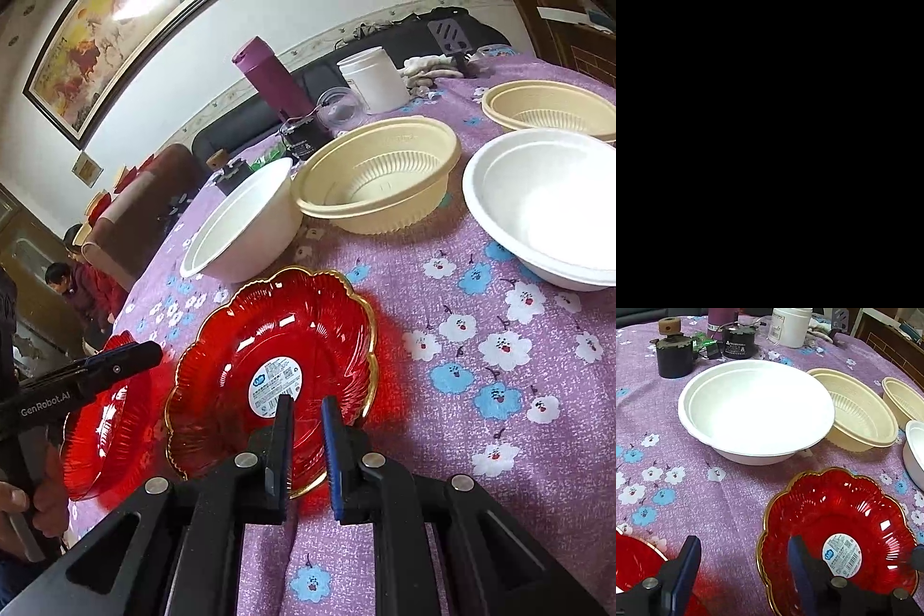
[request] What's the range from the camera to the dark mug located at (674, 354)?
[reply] 26.8 centimeters.
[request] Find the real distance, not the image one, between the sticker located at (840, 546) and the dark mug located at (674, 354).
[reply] 32.5 centimeters.
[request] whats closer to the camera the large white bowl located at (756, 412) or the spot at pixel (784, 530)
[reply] The spot at pixel (784, 530).
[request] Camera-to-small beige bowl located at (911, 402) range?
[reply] 39.5 centimeters.
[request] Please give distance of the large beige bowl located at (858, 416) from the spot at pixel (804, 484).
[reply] 19.5 centimeters.
